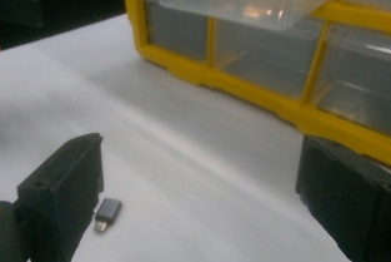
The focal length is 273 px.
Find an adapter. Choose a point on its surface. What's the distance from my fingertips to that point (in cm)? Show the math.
Where the fingertips would meet: at (196, 146), depth ≈ 11.2 cm
Adapter: at (108, 213), depth ≈ 20.3 cm
Forward = object depth − fingertip depth = 20.3 − 11.2 = 9.1 cm
Right of the fingertips ≈ -5.8 cm
Down from the fingertips ≈ 5.6 cm
Straight-line distance = √(forward² + right² + down²) = √(9.1² + (-5.8)² + 5.6²) = 12.2 cm
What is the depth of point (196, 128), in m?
0.29
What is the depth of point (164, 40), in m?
0.38
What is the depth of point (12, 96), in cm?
35.2
